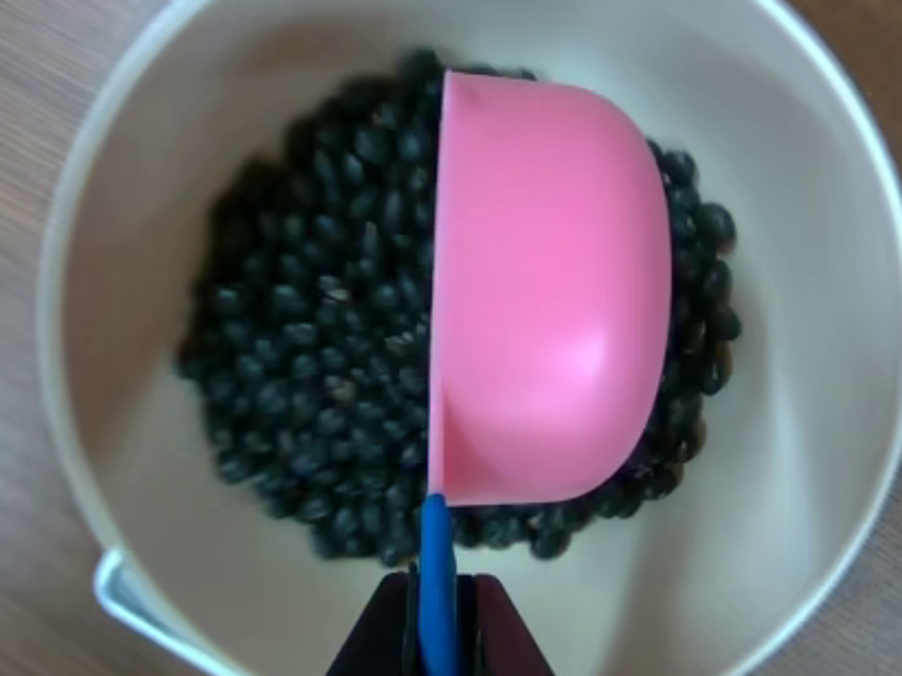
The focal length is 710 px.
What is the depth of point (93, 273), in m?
0.152
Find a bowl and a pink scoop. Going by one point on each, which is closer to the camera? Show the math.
Bowl: pixel (683, 589), depth: about 16.3 cm
Pink scoop: pixel (551, 246), depth: about 10.7 cm
Depths: 10.7 < 16.3
Closer to the camera: pink scoop
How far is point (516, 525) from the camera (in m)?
0.190
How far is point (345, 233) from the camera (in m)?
0.182
